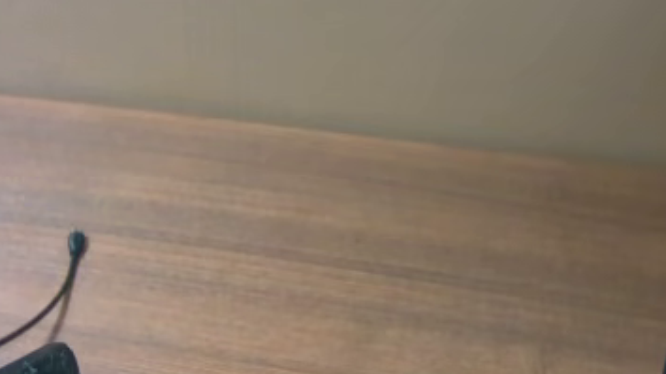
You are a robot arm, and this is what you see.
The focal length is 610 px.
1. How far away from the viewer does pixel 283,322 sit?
about 38.3 cm
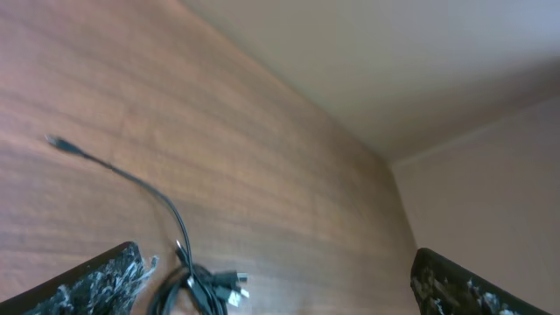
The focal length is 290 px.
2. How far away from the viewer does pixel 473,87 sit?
about 79.9 cm
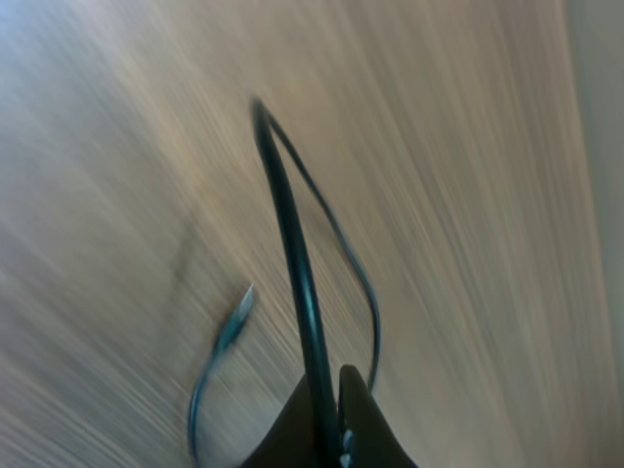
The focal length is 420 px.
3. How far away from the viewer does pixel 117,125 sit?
about 17.8 cm
